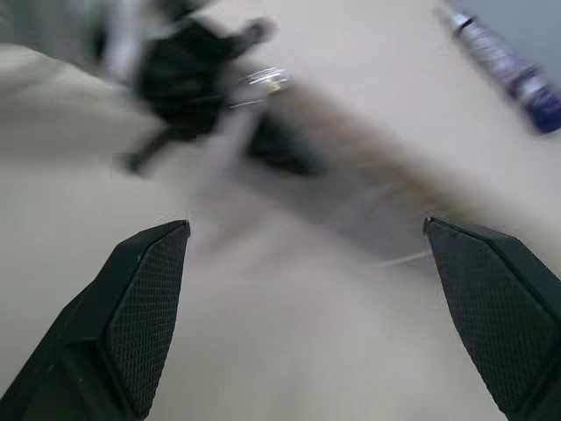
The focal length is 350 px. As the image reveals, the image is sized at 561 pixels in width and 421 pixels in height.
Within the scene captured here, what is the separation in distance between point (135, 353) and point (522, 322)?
72 mm

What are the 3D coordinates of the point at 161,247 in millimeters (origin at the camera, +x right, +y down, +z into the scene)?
(-26, 9, 80)

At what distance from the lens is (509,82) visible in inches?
21.15

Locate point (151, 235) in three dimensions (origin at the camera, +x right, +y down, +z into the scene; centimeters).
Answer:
(-3.0, 0.6, 8.2)

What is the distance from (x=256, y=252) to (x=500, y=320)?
0.662 ft

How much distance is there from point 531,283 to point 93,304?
79mm

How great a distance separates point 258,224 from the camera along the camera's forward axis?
0.894ft

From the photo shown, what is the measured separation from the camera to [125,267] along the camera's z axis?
0.07m

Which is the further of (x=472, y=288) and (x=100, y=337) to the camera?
(x=472, y=288)

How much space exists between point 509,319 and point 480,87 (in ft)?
2.01

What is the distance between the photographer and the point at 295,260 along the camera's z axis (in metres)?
0.27

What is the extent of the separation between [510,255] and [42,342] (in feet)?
0.29

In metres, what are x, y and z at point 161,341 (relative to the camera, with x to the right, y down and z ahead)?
(-0.026, 0.030, 0.079)

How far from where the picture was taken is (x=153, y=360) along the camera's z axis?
73 millimetres

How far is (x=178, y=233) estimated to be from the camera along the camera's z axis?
3.68 inches

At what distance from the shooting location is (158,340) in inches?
3.01

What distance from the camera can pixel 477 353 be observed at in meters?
0.08

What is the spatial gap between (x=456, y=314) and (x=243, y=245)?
7.42 inches

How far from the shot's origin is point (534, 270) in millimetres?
66
